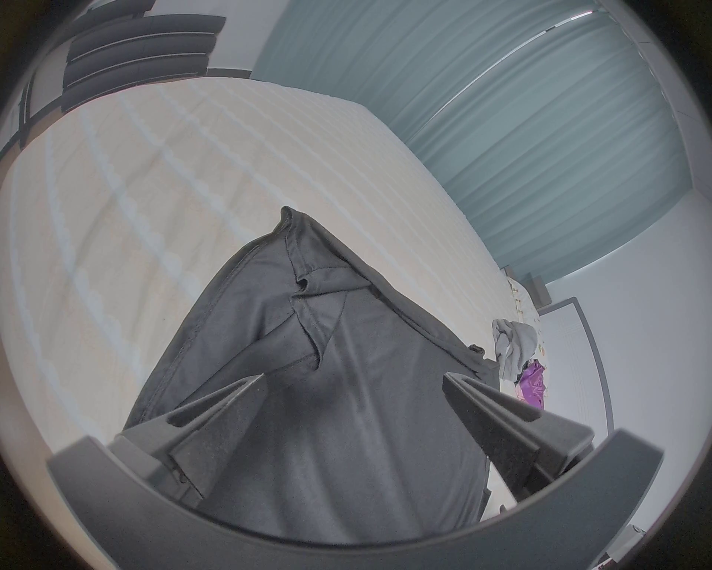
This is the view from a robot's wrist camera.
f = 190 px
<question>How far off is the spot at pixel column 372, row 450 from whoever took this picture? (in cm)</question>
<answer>16 centimeters</answer>
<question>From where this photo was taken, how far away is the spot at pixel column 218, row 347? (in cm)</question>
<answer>13 centimeters</answer>
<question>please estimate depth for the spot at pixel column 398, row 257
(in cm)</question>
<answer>34 centimeters</answer>
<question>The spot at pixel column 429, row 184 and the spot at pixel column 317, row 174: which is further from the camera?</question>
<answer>the spot at pixel column 429, row 184</answer>
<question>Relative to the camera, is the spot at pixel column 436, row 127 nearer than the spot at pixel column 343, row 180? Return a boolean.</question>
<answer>false</answer>
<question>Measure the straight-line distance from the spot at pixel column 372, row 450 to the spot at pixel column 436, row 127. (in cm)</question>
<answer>159 centimeters</answer>
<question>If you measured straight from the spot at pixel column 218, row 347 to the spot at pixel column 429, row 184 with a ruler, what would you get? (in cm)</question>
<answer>93 centimeters</answer>
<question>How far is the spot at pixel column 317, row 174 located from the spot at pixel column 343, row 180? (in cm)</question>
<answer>6 centimeters</answer>
